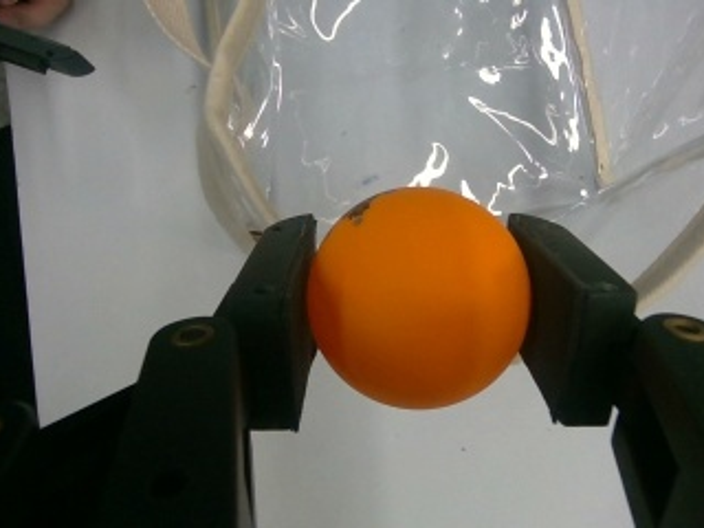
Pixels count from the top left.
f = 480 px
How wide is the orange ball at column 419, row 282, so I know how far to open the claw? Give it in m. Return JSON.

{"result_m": 0.04}

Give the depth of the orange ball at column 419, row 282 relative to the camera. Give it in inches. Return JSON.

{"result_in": 3}

